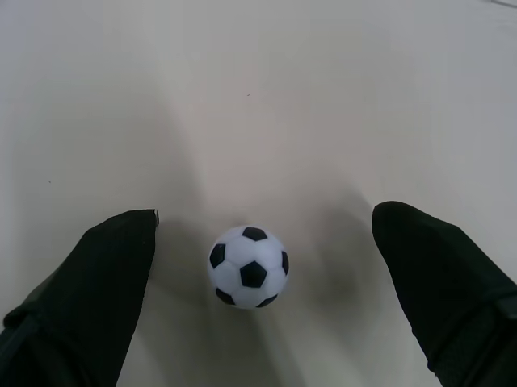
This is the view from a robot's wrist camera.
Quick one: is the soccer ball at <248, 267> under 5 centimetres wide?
Yes.

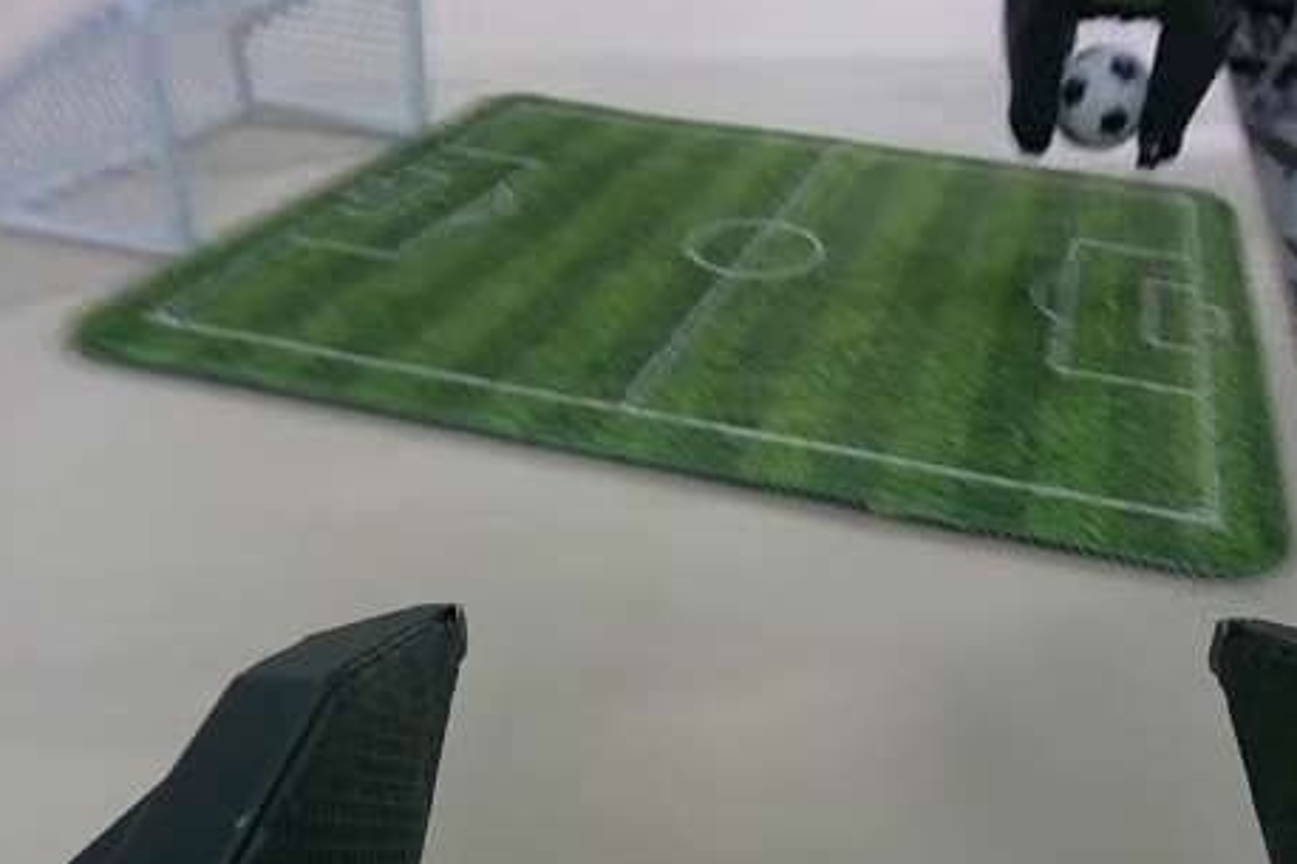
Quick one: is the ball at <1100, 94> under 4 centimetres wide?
Yes.

